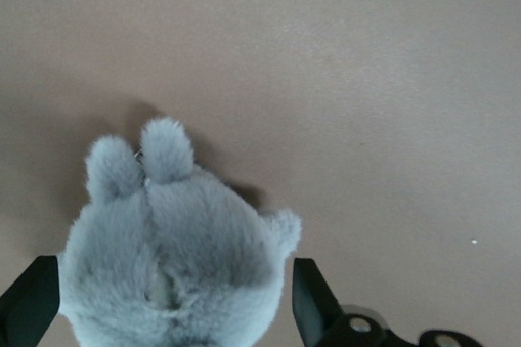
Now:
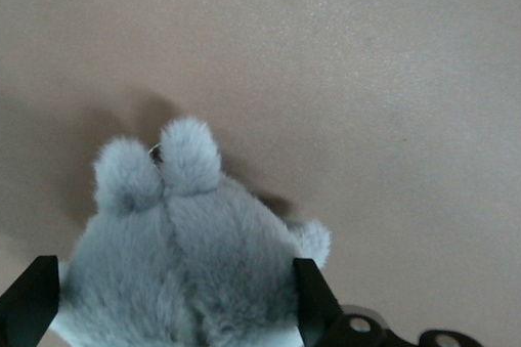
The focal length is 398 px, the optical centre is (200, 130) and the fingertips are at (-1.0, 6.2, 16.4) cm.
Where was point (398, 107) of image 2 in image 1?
[356, 116]
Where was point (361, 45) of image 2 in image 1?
[322, 61]
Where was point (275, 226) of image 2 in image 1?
[244, 210]
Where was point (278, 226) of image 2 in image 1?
[247, 210]
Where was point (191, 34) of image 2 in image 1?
[173, 51]
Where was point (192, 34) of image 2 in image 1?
[174, 51]
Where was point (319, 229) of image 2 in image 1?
[290, 216]
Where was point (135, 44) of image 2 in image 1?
[123, 59]
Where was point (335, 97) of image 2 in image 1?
[299, 107]
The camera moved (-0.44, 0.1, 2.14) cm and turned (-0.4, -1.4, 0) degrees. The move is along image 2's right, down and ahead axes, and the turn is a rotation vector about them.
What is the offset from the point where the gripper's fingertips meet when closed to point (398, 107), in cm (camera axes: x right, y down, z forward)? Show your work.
Same point in image 1: (356, 116)
Lens distortion: small
Corrected for the turn = (356, 116) rotated by (0.4, 1.4, 0) degrees = (367, 113)
Shift in x = 367 - 398 = -31 px
Pixels from centre = 367 - 200 = 167 px
Depth = (focal length · move right - pixels from centre · move ahead) / shift = (398 · (-0.44) - 167 · 2.14) / (-31) = (-175.12 - 357.38) / (-31) = -532.5 / (-31) = 17.2 cm
Right of the camera = (x - centre x) · depth / focal length = (398 - 200) · 17.2 / 398 = 8.6 cm
Down from the camera = (y - centre y) · depth / focal length = (107 - 130) · 17.2 / 398 = -1.0 cm
Offset = (right, down, depth) - fingertips = (8.6, -1.0, 17.2) - (-1.0, 6.2, 16.4) = (9.6, -7.2, 0.8) cm
Would closing now pinch that exact spot? no
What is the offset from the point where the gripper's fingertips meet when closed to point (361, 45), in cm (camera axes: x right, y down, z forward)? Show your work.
Same point in image 1: (322, 61)
Lens distortion: small
Corrected for the turn = (322, 61) rotated by (0.4, 1.4, 0) degrees = (333, 58)
Shift in x = 333 - 361 = -28 px
Pixels from centre = 333 - 200 = 133 px
Depth = (focal length · move right - pixels from centre · move ahead) / shift = (398 · (-0.44) - 133 · 2.14) / (-28) = (-175.12 - 284.62) / (-28) = -459.74 / (-28) = 16.4 cm
Right of the camera = (x - centre x) · depth / focal length = (361 - 200) · 16.4 / 398 = 6.6 cm
Down from the camera = (y - centre y) · depth / focal length = (45 - 130) · 16.4 / 398 = -3.5 cm
Offset = (right, down, depth) - fingertips = (6.6, -3.5, 16.4) - (-1.0, 6.2, 16.4) = (7.6, -9.7, 0.0) cm
Would closing now pinch that exact spot? no
